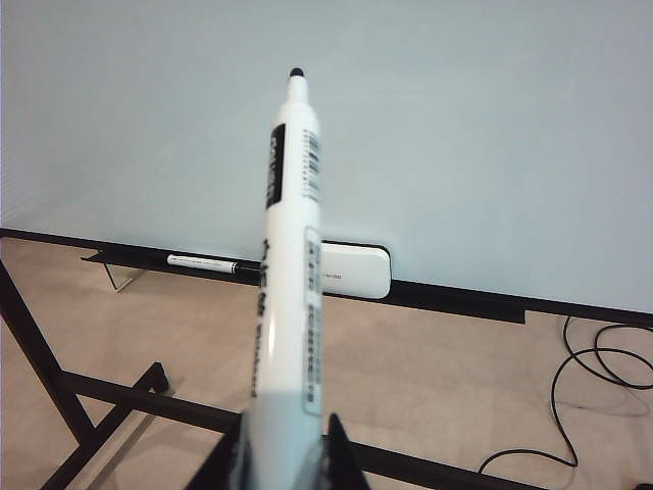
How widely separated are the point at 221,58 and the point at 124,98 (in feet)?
0.486

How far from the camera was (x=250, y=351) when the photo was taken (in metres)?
1.470

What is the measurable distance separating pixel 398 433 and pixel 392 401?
9.7 centimetres

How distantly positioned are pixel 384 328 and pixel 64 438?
3.125 feet

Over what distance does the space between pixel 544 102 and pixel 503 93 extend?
0.034m

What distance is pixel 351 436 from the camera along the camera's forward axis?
116.0 centimetres

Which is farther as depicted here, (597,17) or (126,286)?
(126,286)

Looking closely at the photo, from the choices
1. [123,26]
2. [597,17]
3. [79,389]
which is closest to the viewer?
[597,17]

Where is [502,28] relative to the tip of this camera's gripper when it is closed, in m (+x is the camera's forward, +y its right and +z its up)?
(0.273, 0.144, 0.208)

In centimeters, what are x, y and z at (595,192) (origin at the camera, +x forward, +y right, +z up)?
(41.0, 23.1, 4.5)

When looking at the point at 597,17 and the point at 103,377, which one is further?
the point at 103,377

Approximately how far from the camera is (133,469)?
114.5 centimetres

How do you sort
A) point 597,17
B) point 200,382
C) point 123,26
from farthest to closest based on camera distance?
point 200,382, point 123,26, point 597,17

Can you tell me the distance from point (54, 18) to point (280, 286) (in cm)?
57.4

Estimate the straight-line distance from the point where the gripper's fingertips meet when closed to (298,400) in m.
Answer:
0.010

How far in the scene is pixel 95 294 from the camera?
1867 mm

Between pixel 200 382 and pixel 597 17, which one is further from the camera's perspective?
pixel 200 382

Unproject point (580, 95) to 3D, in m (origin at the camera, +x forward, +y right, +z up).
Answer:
(0.375, 0.199, 0.119)

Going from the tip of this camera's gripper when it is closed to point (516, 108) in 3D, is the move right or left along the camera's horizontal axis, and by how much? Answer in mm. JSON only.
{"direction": "right", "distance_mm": 166}

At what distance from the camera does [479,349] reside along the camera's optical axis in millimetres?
1359

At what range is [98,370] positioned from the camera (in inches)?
58.34

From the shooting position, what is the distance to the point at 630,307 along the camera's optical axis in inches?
17.95

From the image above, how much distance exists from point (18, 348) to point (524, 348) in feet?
5.469

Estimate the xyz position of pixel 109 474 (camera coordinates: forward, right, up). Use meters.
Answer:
(1.137, -0.544, -0.563)

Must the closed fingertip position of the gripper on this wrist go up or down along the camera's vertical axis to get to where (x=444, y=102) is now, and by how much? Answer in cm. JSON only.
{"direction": "up", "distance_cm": 16.3}

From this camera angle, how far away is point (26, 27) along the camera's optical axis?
1.764 ft

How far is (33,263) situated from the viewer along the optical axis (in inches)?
84.29
